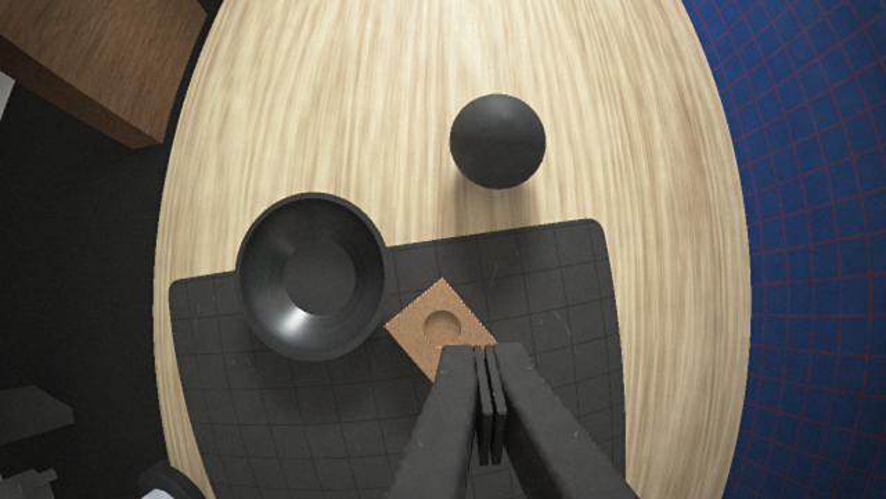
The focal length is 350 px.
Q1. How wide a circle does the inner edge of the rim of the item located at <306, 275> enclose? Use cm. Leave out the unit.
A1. 10.3

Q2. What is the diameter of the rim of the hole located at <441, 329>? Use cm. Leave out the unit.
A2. 2.3

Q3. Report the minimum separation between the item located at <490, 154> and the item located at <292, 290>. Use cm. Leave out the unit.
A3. 6.7

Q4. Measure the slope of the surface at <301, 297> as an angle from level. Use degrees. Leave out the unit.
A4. 0

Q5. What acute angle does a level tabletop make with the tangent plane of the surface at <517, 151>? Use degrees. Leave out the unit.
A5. 36

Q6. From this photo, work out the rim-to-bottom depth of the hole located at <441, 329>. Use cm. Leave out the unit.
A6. 0.4

